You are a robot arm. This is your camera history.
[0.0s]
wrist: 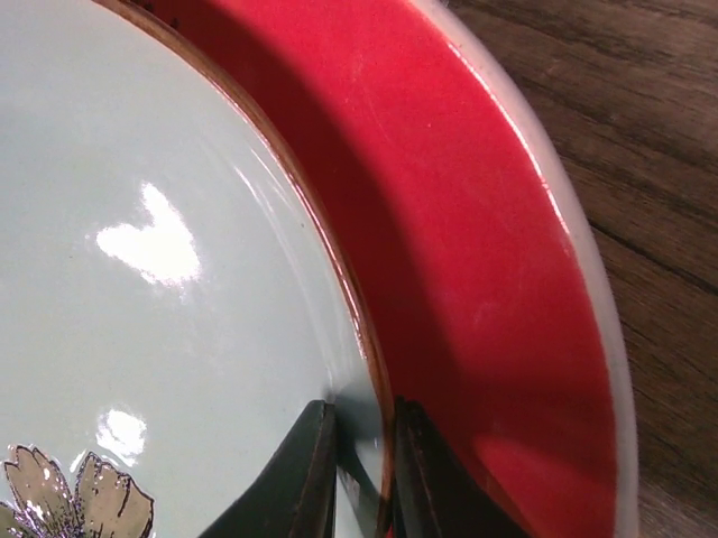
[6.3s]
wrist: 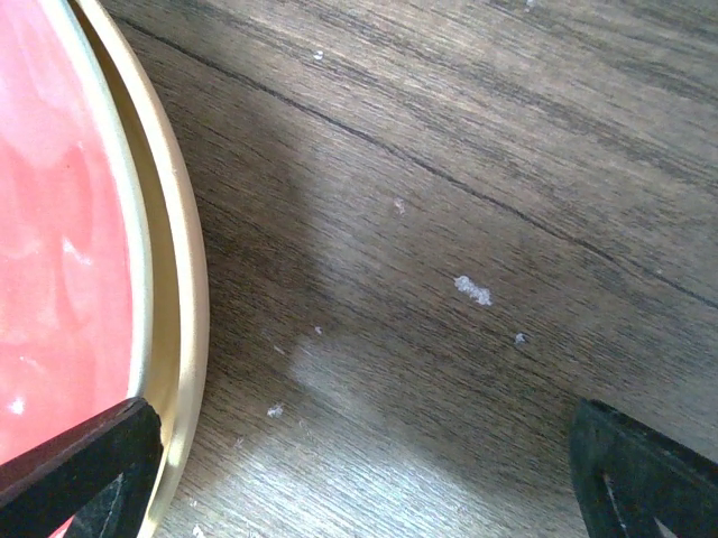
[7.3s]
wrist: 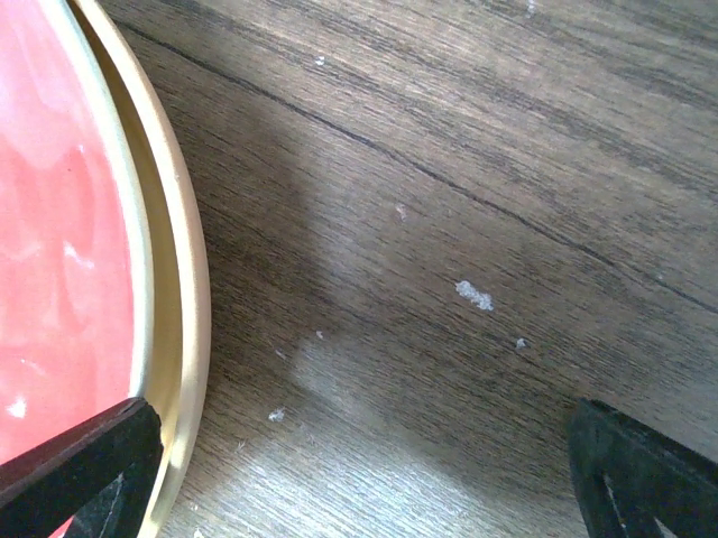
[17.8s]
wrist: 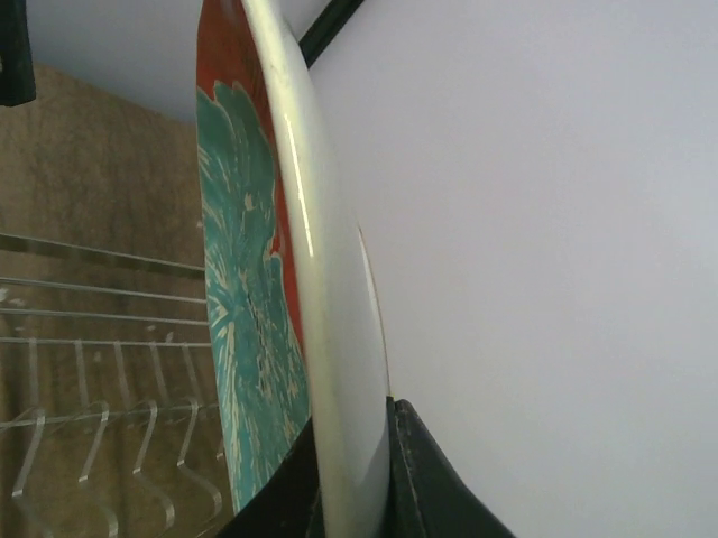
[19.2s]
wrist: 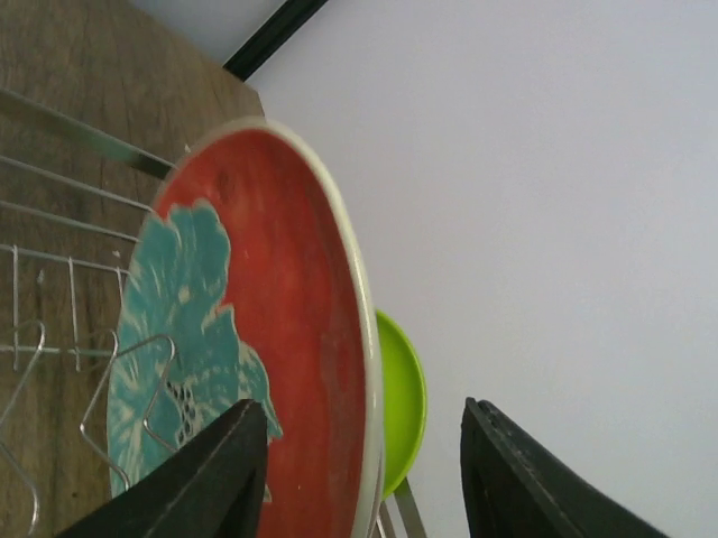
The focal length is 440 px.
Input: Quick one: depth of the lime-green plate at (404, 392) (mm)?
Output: 293
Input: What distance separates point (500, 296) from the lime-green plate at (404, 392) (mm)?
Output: 173
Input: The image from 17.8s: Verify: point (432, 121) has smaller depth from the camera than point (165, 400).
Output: No.
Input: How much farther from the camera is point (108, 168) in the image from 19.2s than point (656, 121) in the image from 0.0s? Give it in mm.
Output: 276
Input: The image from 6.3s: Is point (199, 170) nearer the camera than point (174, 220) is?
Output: No.
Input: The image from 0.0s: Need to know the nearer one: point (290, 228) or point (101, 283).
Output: point (290, 228)
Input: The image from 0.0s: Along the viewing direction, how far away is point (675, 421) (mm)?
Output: 92
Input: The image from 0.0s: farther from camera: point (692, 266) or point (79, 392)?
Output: point (79, 392)
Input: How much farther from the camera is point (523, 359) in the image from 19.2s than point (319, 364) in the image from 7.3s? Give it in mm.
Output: 284
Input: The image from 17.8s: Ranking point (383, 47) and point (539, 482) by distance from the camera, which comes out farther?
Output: point (383, 47)
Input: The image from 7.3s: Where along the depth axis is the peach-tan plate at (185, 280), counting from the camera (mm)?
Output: 88
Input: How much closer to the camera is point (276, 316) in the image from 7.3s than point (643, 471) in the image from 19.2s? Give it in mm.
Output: 219
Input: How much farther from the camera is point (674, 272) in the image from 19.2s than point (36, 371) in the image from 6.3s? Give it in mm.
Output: 219
